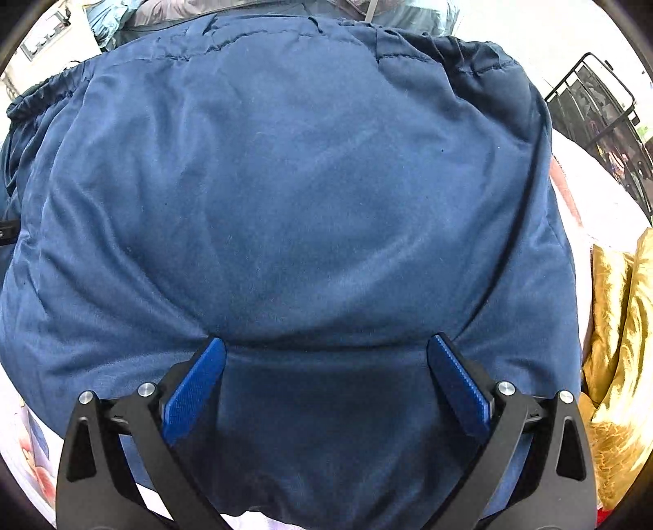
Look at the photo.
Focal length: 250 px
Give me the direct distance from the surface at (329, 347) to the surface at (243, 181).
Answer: 0.087 m
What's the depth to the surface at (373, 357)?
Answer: 0.113 m
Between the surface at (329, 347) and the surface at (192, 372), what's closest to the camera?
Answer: the surface at (192, 372)
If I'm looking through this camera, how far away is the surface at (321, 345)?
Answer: 0.113 m
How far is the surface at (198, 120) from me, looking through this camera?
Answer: 0.105 m
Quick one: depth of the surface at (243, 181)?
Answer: 0.107 m
